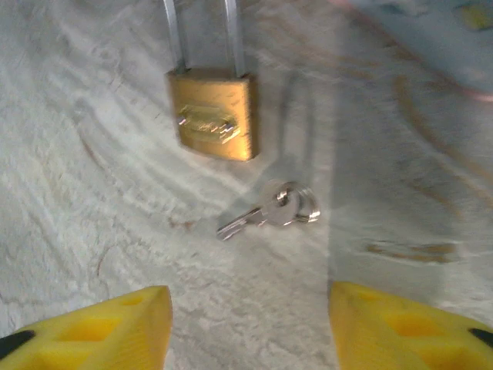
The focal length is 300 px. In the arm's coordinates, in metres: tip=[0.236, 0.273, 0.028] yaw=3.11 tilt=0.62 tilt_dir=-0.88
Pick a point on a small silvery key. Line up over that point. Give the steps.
Small silvery key: at (269, 210)
Going straight down, the gripper lands at: (266, 286)
Offset right in the image ≈ 0.002 m
Offset up in the image ≈ 0.027 m
Image right, in the arm's axes = (cos(yaw), sin(yaw)) = (cos(3.11), sin(3.11)) = (-1.000, 0.032)
Image up, in the arm's axes = (-sin(yaw), cos(yaw)) = (-0.032, -1.000)
Move = offset right · image right + offset up · image up = 0.002 · (-1.000, 0.032) + 0.027 · (-0.032, -1.000) = (-0.003, -0.027) m
Goal = tip + move = (0.236, 0.273) + (-0.003, -0.027) = (0.233, 0.246) m
Length of the move = √((-0.003)² + (-0.027)²) = 0.027 m
Lined up to begin with (within 0.02 m)? 0.027 ≥ 0.02, so no
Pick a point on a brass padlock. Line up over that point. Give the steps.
Brass padlock: at (214, 115)
Going straight down, the gripper lands at: (266, 286)
Offset right in the image ≈ -0.009 m
Offset up in the image ≈ 0.058 m
Image right, in the arm's axes = (cos(yaw), sin(yaw)) = (cos(3.11), sin(3.11)) = (-1.000, 0.032)
Image up, in the arm's axes = (-sin(yaw), cos(yaw)) = (-0.032, -1.000)
Move = offset right · image right + offset up · image up = -0.009 · (-1.000, 0.032) + 0.058 · (-0.032, -1.000) = (0.007, -0.058) m
Goal = tip + move = (0.236, 0.273) + (0.007, -0.058) = (0.243, 0.215) m
Length of the move = √(0.007² + (-0.058)²) = 0.058 m
Lined up to begin with (within 0.02 m)? 0.058 ≥ 0.02, so no
